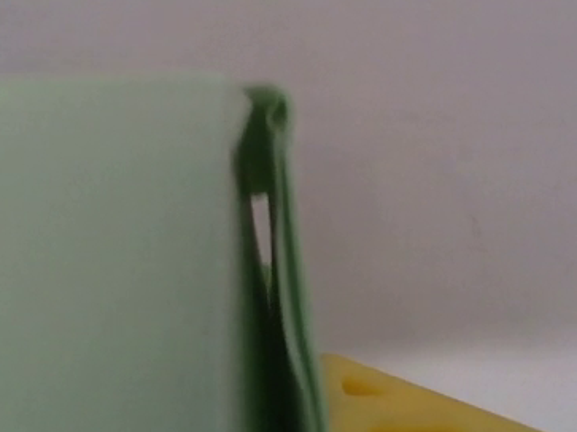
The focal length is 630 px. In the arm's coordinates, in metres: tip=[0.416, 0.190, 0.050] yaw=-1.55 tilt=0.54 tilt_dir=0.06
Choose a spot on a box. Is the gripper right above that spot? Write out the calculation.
Box: at (8, 304)
Spot straight below the gripper: (287, 338)
Gap right in the picture ≈ -0.058 m
Gap up in the picture ≈ 0.006 m
Picture right, in the arm's axes = (cos(yaw), sin(yaw)) = (cos(-1.55), sin(-1.55)) = (0.021, -1.000)
Picture up, in the arm's axes = (-sin(yaw), cos(yaw)) = (1.000, 0.021)
Move = gap right * picture right + gap up * picture up = -0.058 * (0.021, -1.000) + 0.006 * (1.000, 0.021) = (0.005, 0.058) m
New position = tip + move = (0.416, 0.190) + (0.005, 0.058) = (0.421, 0.248) m
Length of the move = sqrt(0.005^2 + 0.058^2) = 0.058 m
Lined up (within 0.02 m)? 0.058 >= 0.02, so no
